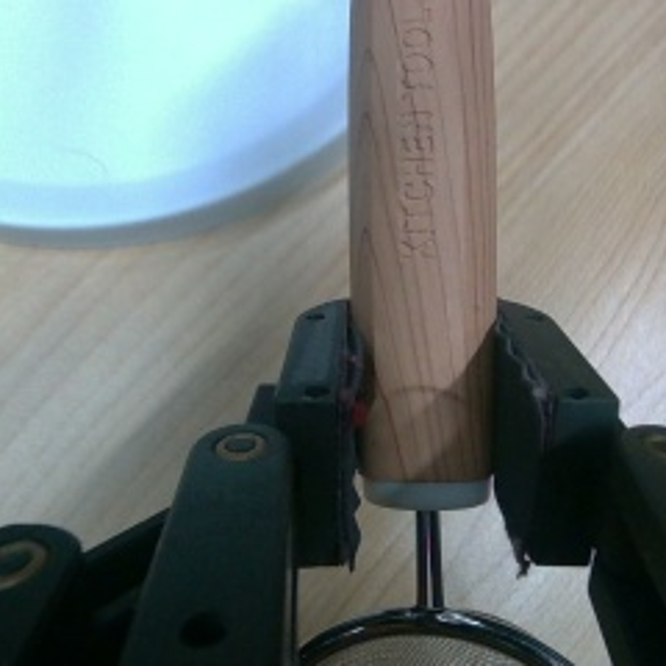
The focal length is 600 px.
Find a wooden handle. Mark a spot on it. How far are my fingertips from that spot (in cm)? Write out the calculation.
Where the fingertips would meet: pixel (417, 344), depth ~ 11.2 cm
Wooden handle: pixel (423, 54), depth ~ 9.1 cm
Ahead = object depth - fingertip depth = 9.1 - 11.2 = -2.1 cm
Right of the fingertips ~ -0.1 cm
Down from the fingertips ~ -4.4 cm
Distance = sqrt(ahead**2 + right**2 + down**2) = sqrt((-2.1)**2 + (-0.1)**2 + (-4.4)**2) = 4.9 cm
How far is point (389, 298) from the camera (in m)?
0.094
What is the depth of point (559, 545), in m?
0.080
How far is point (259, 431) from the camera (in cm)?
7.4
